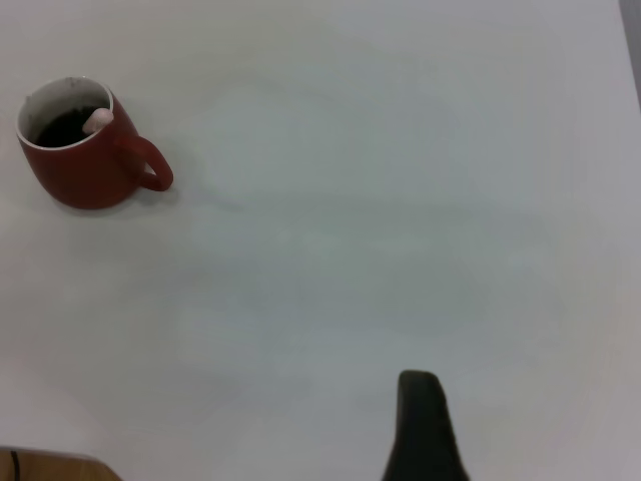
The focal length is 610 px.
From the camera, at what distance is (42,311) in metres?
0.511

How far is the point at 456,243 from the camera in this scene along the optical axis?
0.543m

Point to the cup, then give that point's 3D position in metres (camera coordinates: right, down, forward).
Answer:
(85, 150), at (-0.185, -0.077, 0.495)

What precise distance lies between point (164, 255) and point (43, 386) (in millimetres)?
141

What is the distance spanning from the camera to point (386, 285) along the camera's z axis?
0.524 metres

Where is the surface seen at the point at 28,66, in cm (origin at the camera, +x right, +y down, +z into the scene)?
(-29.7, -18.6, 63.8)

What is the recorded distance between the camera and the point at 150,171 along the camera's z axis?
1.846 feet

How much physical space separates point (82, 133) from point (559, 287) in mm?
434

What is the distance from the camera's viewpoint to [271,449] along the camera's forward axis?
459 mm

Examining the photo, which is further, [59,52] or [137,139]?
[59,52]

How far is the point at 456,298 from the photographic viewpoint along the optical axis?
20.41 inches

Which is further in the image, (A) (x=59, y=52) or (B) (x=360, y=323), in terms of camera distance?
(A) (x=59, y=52)

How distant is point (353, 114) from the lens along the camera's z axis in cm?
61.1

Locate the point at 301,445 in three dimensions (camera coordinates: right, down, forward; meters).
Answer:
(-0.010, 0.151, 0.461)

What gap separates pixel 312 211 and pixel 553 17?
366mm

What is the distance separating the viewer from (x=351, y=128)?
0.603 metres

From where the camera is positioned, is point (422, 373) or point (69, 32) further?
point (69, 32)
